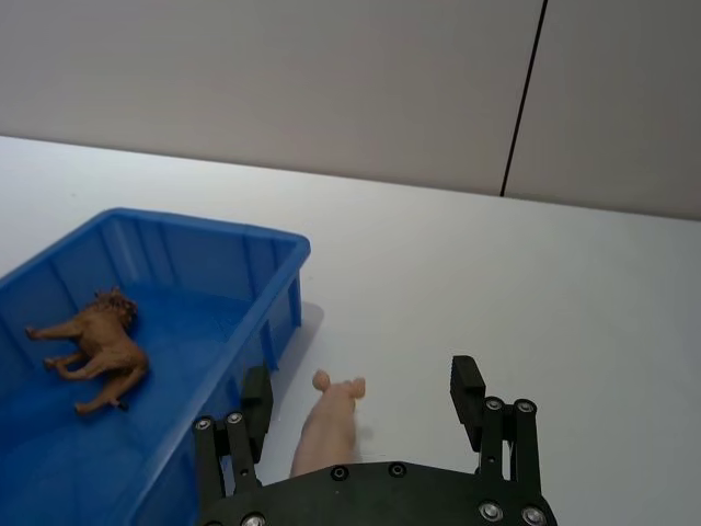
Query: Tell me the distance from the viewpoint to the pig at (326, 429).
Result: Approximately 0.217 m.
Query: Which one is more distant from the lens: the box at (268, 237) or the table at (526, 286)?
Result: The table.
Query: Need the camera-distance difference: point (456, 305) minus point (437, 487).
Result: Approximately 0.258 m.
